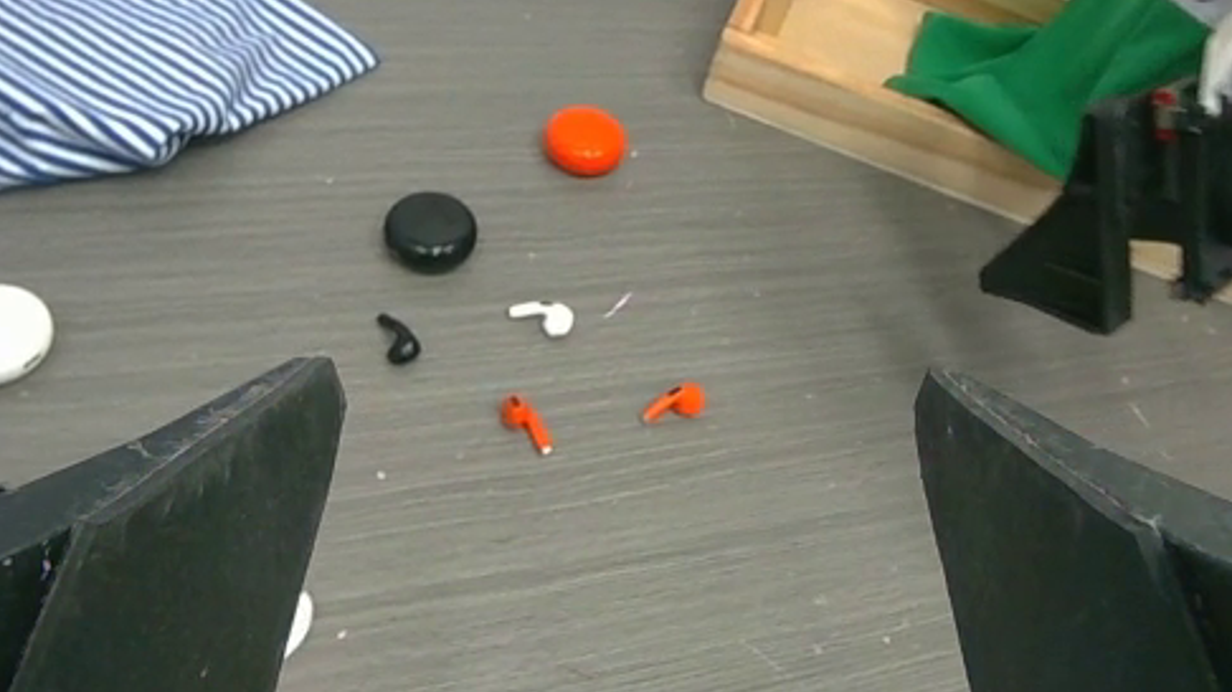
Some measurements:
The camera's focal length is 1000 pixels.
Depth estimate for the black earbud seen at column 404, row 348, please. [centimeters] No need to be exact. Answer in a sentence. The black earbud seen at column 404, row 348 is at a depth of 48 cm.
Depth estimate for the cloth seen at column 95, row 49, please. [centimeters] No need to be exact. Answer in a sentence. The cloth seen at column 95, row 49 is at a depth of 54 cm.
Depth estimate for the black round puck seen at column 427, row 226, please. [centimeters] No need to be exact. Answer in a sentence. The black round puck seen at column 427, row 226 is at a depth of 52 cm.
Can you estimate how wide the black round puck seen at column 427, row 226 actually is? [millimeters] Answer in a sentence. The estimated width of the black round puck seen at column 427, row 226 is 48 mm.
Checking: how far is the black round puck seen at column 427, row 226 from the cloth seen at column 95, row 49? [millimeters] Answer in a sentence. Between the black round puck seen at column 427, row 226 and the cloth seen at column 95, row 49, the distance is 212 mm.
